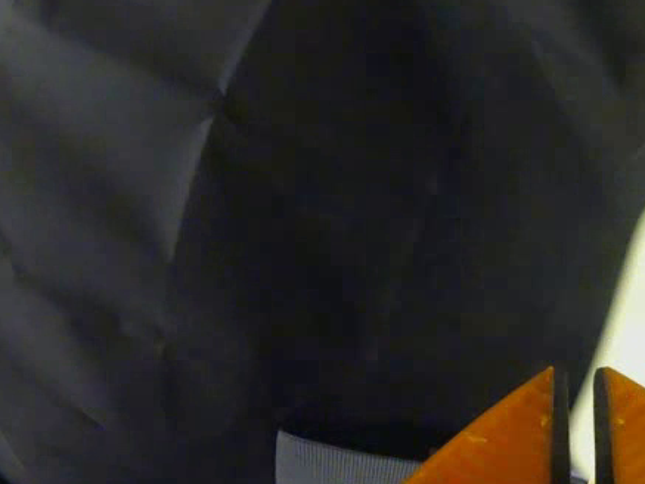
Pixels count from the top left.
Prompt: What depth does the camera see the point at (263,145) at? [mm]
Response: 630mm

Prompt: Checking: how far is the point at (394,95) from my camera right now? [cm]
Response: 66.1cm

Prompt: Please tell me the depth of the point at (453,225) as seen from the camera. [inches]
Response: 28.9in

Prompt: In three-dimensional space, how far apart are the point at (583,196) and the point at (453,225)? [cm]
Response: 25.9cm

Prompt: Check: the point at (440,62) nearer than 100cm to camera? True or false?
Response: true

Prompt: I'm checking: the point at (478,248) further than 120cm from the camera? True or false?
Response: false

